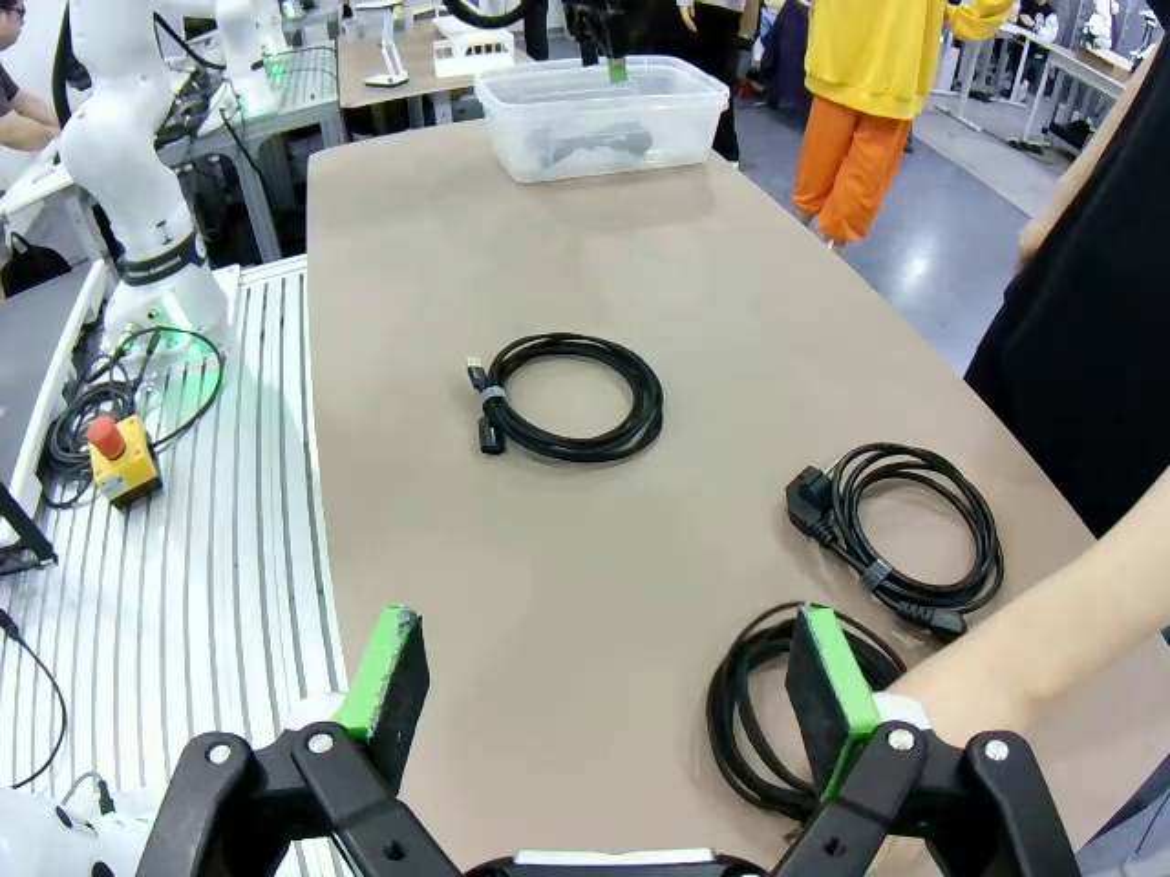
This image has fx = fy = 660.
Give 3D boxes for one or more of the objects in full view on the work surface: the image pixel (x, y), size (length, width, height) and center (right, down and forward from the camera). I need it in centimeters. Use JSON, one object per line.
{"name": "coiled black cable", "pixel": [823, 507], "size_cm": [16.3, 15.6, 3.1], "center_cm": [24.7, 6.4, 45.2]}
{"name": "coiled black cable", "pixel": [499, 422], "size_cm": [15.7, 14.3, 2.4], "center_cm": [-1.7, -3.7, 54.6]}

